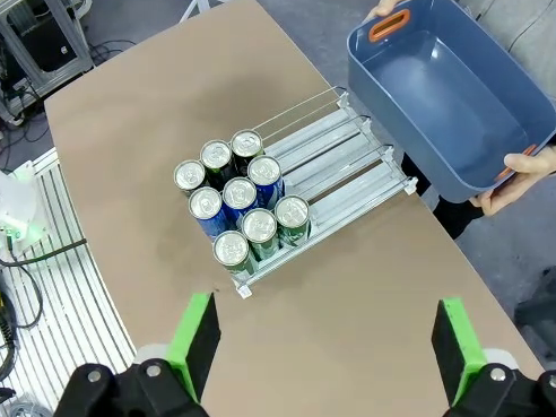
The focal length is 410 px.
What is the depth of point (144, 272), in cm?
68.6
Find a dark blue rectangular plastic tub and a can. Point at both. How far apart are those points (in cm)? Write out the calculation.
Dark blue rectangular plastic tub: pixel (457, 102), depth ~ 60.4 cm
Can: pixel (258, 224), depth ~ 58.5 cm
Difference in the image plane ~ 35.9 cm
Depth difference = 60.4 - 58.5 = 1.9 cm
Straight-line distance = sqrt(difference in the image plane**2 + depth difference**2) = sqrt(35.9**2 + 1.9**2) = 36.0 cm
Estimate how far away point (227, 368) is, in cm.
63.2
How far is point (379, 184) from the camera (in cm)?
76.3
